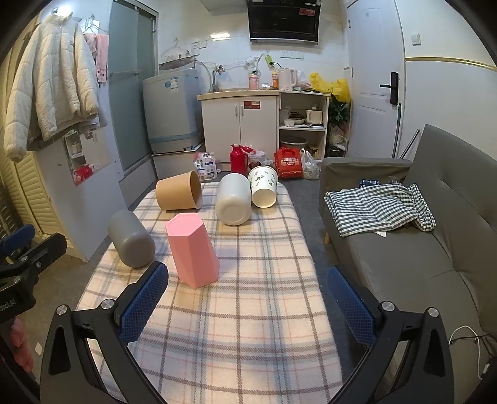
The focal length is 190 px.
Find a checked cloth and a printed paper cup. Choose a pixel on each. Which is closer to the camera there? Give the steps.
Checked cloth: at (377, 207), depth ≈ 69.2 cm
Printed paper cup: at (264, 186), depth ≈ 40.2 cm
Comparison: 40.2 < 69.2
Answer: printed paper cup
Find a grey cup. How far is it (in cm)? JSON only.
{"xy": [131, 238], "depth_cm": 26.0}
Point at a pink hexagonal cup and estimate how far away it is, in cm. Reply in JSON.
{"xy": [193, 250], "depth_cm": 22.9}
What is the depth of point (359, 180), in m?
0.878
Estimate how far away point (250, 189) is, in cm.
42.1
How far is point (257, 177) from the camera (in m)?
0.426
